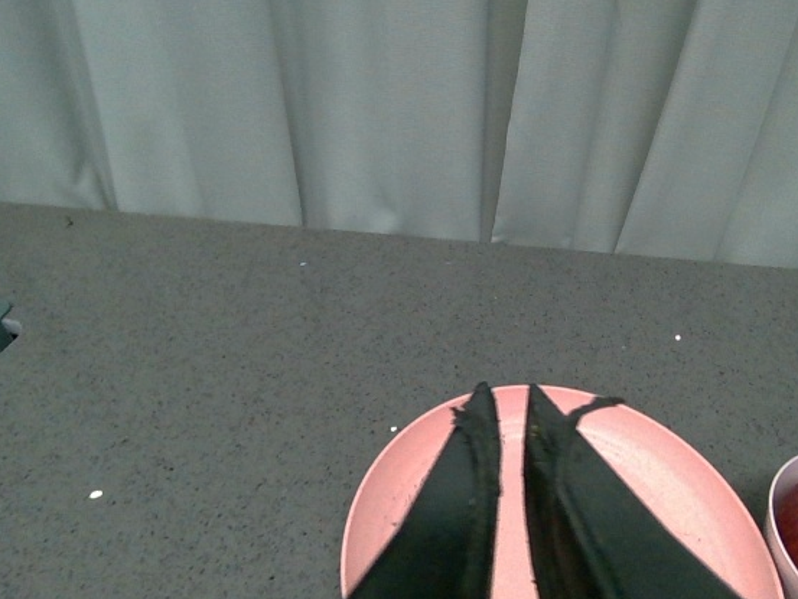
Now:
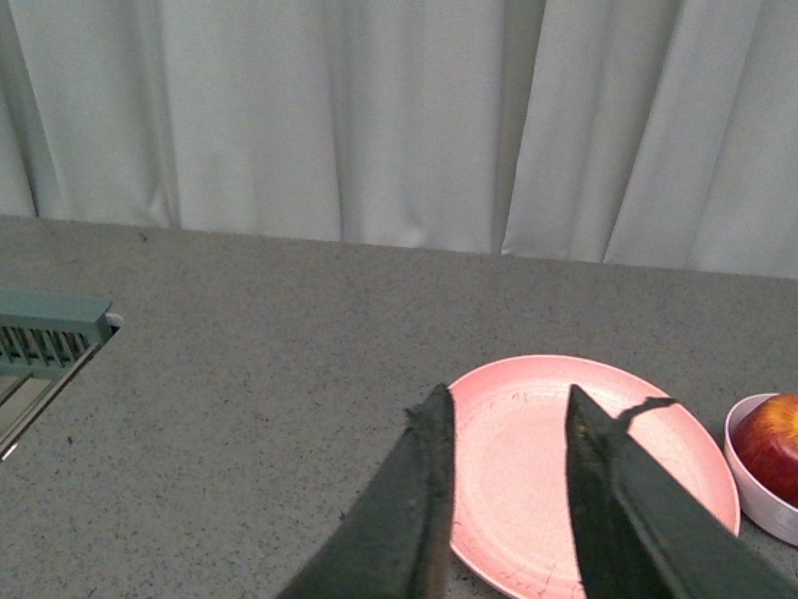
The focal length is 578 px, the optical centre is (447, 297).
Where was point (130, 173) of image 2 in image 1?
[52, 145]
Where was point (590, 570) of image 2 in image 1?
on the gripper
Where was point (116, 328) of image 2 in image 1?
[14, 337]
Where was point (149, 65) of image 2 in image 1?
[56, 11]
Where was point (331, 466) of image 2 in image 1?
[241, 540]
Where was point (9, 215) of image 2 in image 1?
out of view
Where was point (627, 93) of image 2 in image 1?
[647, 41]
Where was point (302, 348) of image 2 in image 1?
[232, 367]
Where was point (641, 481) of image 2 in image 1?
on the gripper
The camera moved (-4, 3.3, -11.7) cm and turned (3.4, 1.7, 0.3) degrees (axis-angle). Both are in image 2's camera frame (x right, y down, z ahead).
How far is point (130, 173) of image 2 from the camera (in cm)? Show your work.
In image 1: (52, 145)
Lens distortion: small
Without the rotation = (52, 145) rotated by (-3.4, -1.7, -0.3) degrees = (31, 180)
Parallax in x = 31 - 130 = -99 px
Pixels from centre = 31 - 447 = -416 px
Depth = (focal length · move right - pixels from centre · move ahead) / parallax = (578 · (-4) - (-416) · (-11.7)) / (-99) = (-2312 - 4867.2) / (-99) = -7179.2 / (-99) = 72.5 cm
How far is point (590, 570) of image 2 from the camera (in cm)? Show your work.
In image 1: it moves with the camera, so can't triangulate
Depth ≈ 8.5 cm
